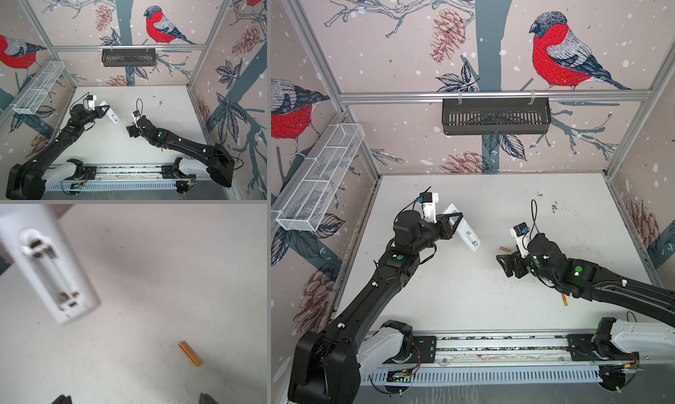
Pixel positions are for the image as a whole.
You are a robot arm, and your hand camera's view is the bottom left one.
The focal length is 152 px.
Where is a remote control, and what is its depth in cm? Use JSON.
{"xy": [49, 271], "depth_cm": 13.9}
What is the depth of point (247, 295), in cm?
27.7
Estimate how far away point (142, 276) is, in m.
0.350
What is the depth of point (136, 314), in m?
0.310
